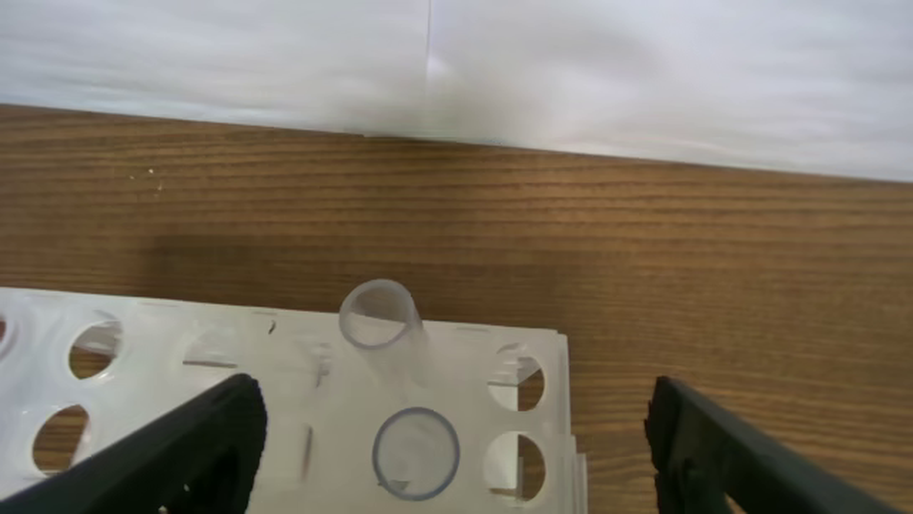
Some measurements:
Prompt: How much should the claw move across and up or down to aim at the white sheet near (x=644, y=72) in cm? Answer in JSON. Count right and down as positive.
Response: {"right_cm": 9.2, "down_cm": -4.7}

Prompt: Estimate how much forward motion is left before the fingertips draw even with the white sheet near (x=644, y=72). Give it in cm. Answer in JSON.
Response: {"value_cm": 18.1}

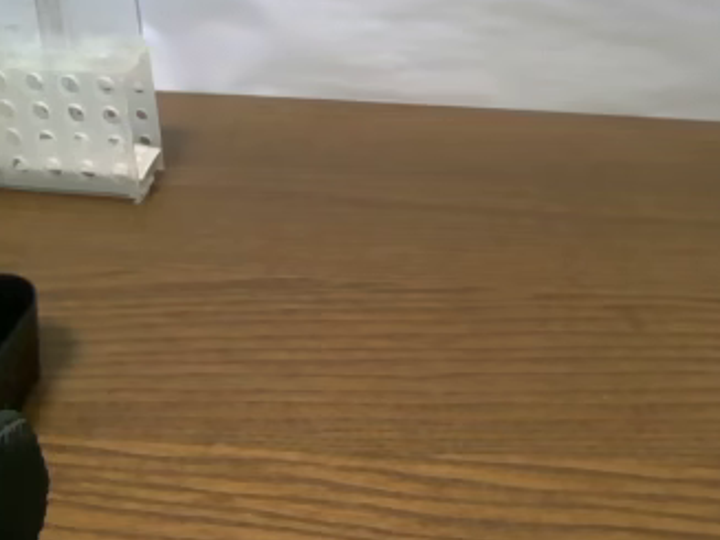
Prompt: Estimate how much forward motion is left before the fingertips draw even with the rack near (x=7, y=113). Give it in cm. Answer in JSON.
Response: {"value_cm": 35.3}

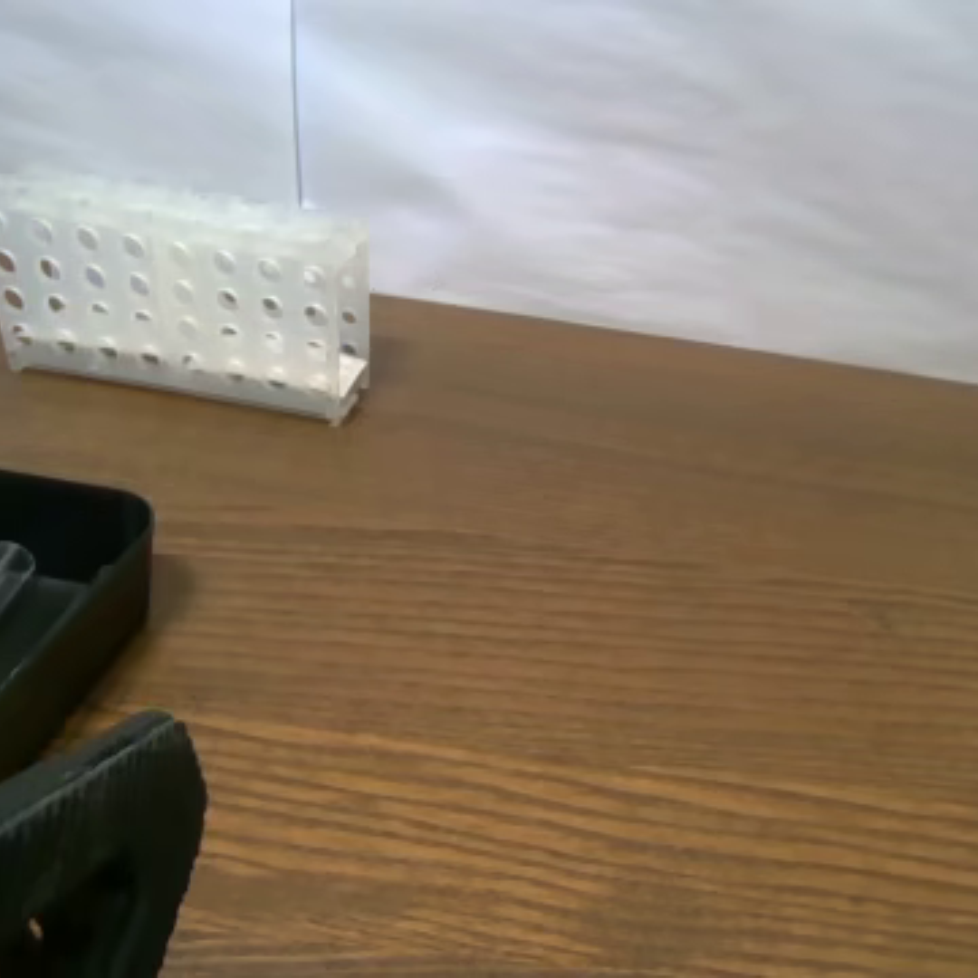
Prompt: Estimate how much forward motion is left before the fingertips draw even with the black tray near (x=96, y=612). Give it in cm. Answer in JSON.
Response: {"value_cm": 15.9}

